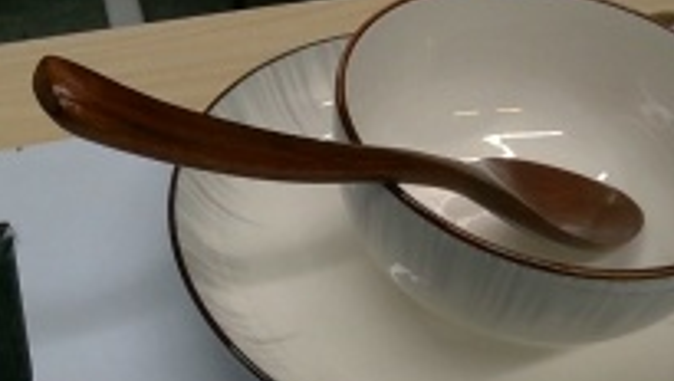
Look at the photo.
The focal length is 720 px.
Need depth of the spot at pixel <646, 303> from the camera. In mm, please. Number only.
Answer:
159
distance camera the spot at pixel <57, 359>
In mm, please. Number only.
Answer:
203
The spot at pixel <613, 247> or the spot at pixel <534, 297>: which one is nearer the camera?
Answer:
spot at pixel <534, 297>
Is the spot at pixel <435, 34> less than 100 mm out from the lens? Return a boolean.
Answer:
False
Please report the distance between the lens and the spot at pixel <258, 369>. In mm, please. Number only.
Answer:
170
